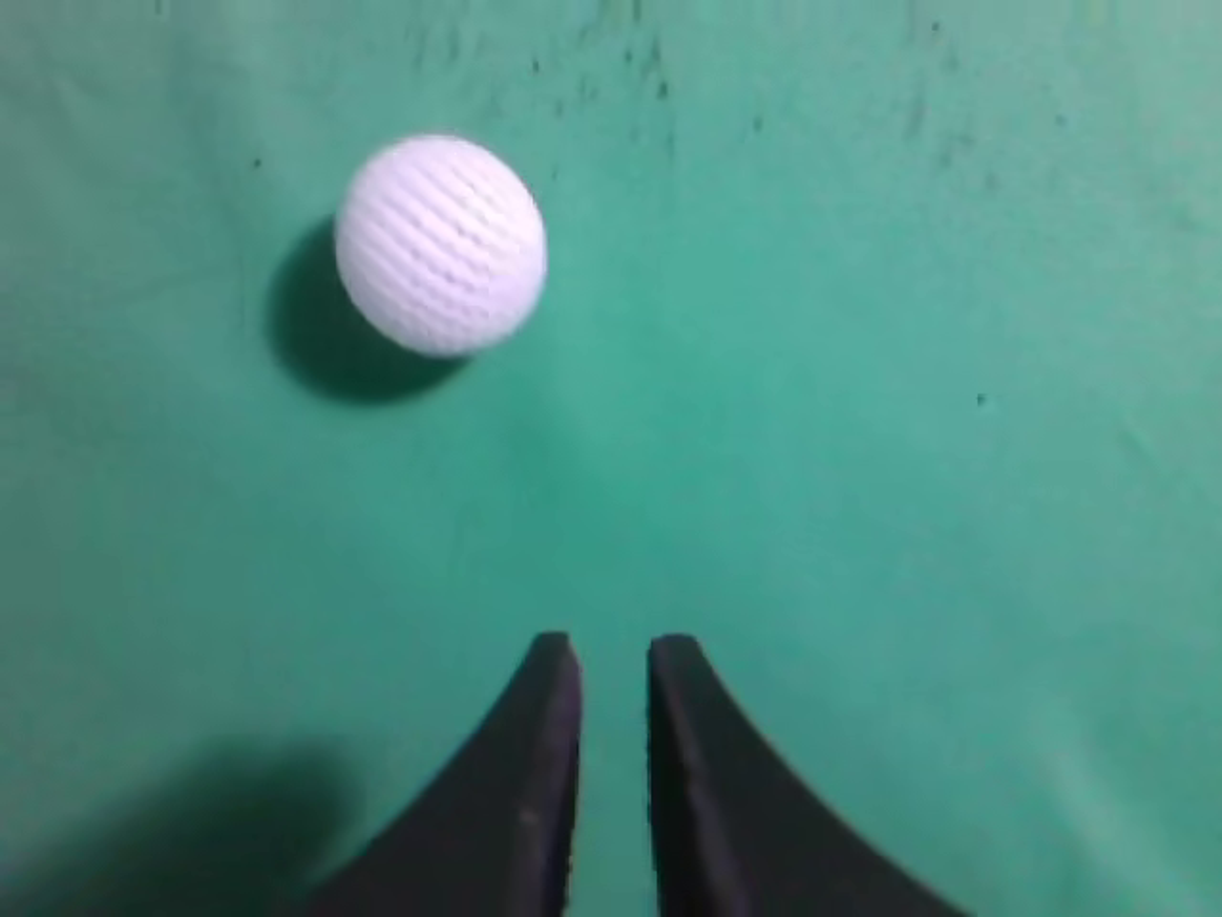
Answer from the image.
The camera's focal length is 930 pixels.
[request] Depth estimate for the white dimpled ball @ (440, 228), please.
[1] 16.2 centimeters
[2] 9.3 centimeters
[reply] 1
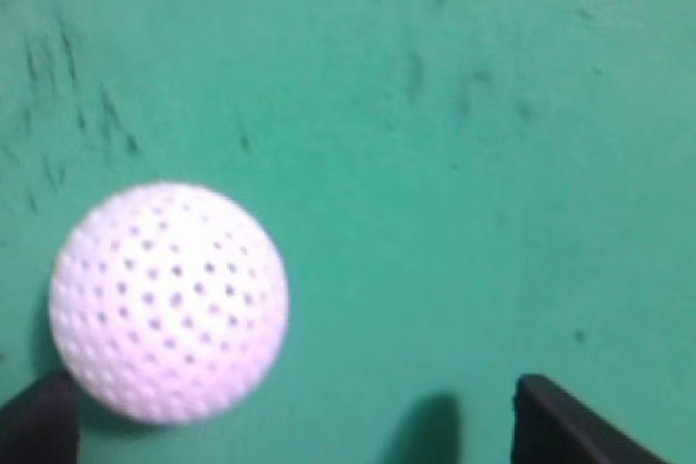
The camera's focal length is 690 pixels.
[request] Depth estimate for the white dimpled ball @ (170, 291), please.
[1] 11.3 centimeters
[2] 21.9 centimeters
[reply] 1
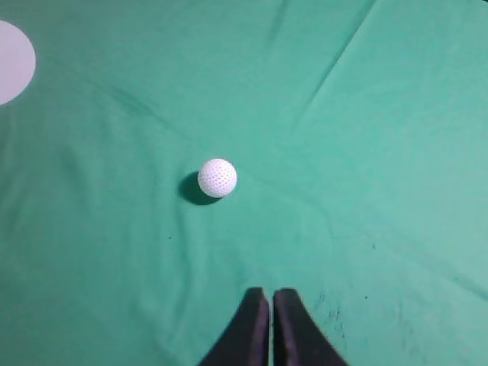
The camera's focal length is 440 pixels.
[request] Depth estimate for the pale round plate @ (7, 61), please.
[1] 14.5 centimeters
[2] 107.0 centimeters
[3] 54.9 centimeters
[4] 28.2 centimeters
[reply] 3
